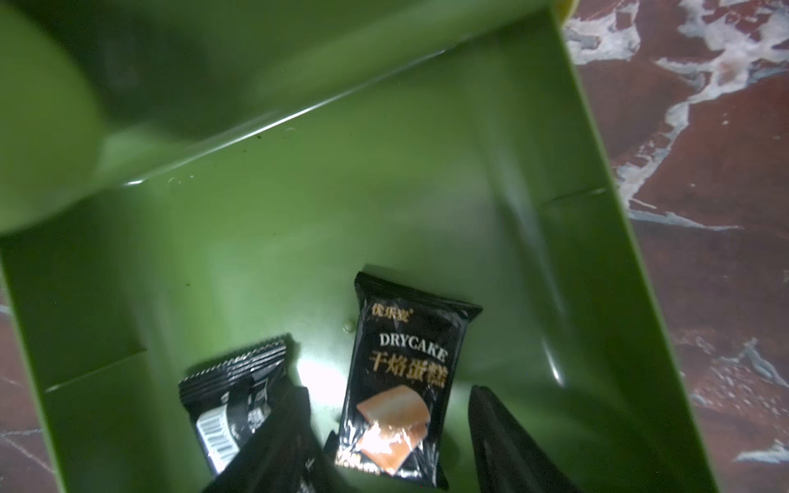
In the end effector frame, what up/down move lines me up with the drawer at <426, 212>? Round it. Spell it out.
four centimetres up

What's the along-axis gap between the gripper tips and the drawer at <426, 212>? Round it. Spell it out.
six centimetres

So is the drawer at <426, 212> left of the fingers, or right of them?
right

